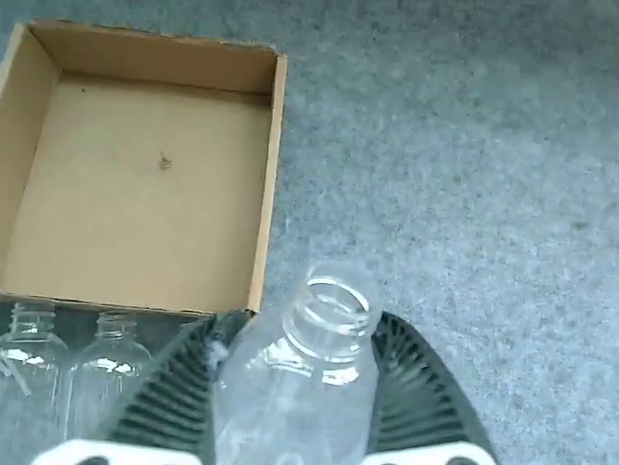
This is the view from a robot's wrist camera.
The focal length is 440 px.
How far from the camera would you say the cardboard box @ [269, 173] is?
about 9.4 inches
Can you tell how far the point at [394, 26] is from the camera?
about 12.9 inches
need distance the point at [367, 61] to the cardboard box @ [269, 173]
about 5.3 inches
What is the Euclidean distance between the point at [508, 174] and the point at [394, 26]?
about 5.4 inches
